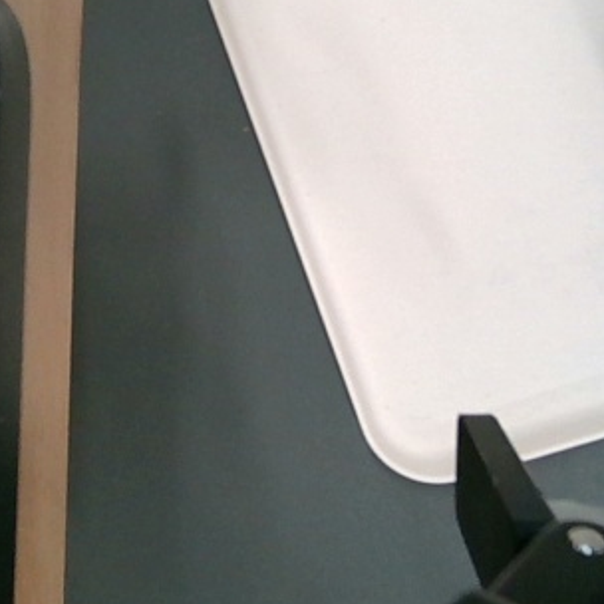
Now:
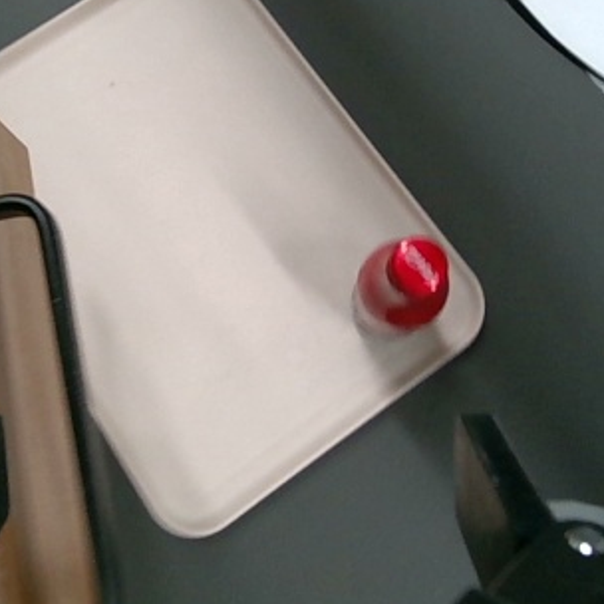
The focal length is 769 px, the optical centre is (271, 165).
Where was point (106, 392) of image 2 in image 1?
[327, 252]
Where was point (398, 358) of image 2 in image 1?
out of view
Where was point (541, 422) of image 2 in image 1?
out of view
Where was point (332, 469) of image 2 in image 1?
out of view
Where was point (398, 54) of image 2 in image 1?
out of view
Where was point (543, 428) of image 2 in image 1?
out of view
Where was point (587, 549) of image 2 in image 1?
on the gripper
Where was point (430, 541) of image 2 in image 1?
out of view
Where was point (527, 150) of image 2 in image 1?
out of view
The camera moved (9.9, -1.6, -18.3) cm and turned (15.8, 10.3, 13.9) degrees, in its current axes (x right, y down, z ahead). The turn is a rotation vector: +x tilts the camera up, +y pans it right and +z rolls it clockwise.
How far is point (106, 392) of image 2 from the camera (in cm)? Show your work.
Same point in image 1: (327, 252)
Lens distortion: small
With the camera's turn undone = (327, 252) rotated by (-15.8, -10.3, -13.9) degrees = (236, 478)
Parallax in x = 236 - 106 = 130 px
Pixels from centre = 236 - 271 = -35 px
Depth = (focal length * move right - pixels from centre * move ahead) / parallax = (769 * 9.9 - (-35) * (-18.3)) / 130 = (7613.1 - 640.5) / 130 = 6972.6 / 130 = 53.6 cm
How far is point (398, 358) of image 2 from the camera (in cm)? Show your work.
Same point in image 1: out of view, so can't triangulate
Estimated depth: about 53.2 cm
